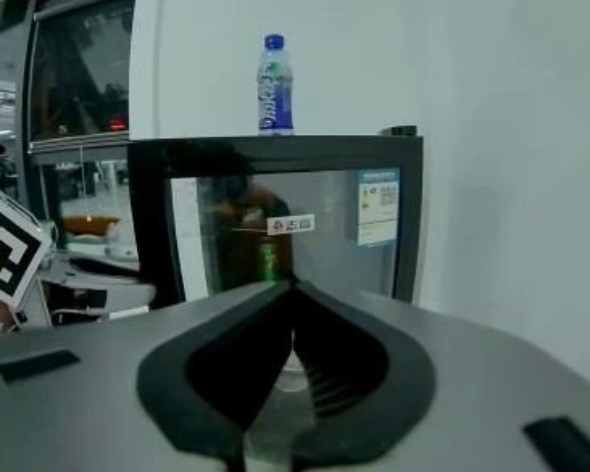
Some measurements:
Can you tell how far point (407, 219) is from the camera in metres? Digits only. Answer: 0.350
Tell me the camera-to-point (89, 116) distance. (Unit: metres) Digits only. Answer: 0.906
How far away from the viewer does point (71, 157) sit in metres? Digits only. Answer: 0.928
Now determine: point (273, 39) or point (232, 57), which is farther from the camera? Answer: point (232, 57)
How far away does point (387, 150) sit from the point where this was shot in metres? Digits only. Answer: 0.313
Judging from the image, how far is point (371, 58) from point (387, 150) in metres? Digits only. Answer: 0.588
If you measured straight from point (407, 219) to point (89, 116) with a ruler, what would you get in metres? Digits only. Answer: 1.431
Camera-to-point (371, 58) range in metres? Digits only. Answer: 0.648
